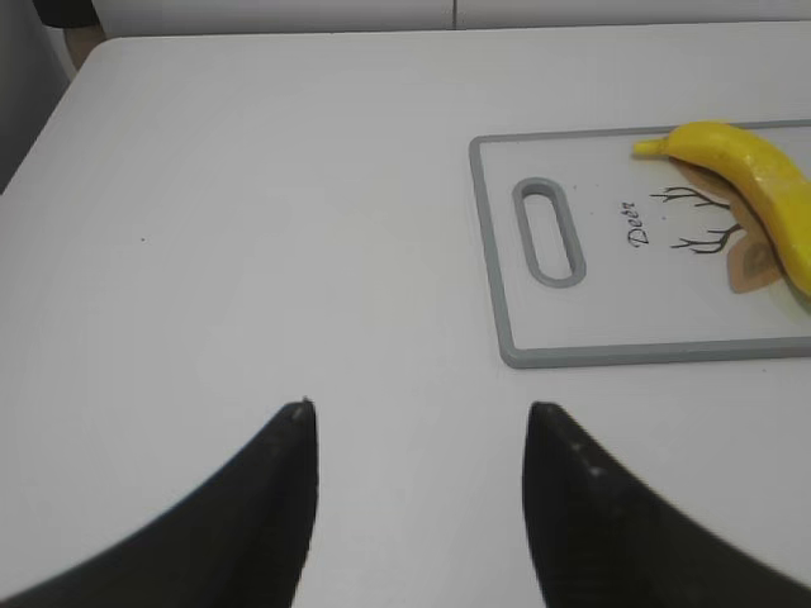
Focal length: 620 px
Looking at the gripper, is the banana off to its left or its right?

right

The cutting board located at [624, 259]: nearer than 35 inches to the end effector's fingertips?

Yes

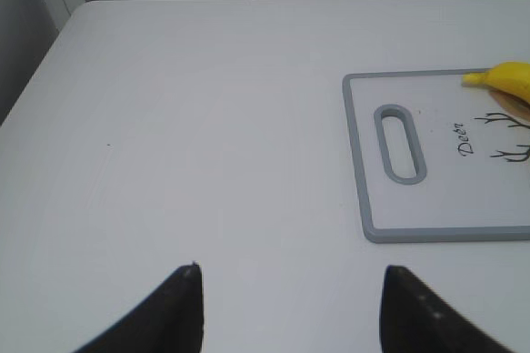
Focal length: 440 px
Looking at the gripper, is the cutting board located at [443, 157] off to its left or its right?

right

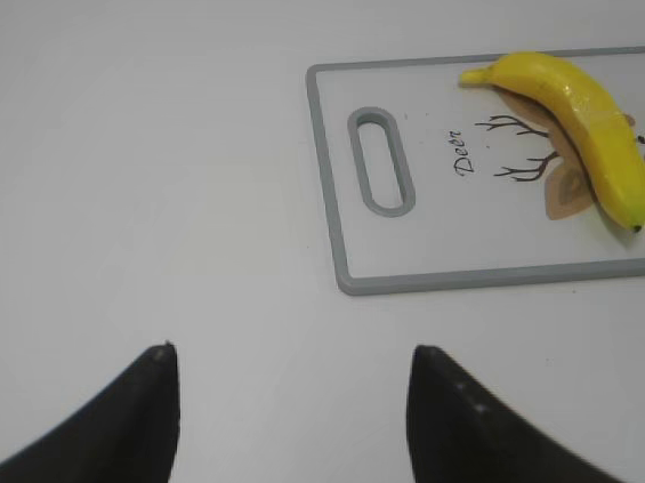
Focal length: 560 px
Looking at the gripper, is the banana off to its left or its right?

right

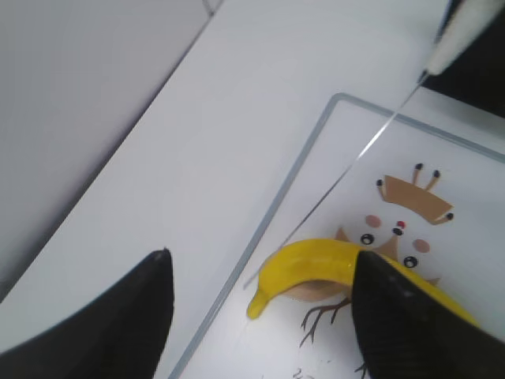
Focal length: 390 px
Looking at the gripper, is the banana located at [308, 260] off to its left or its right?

right

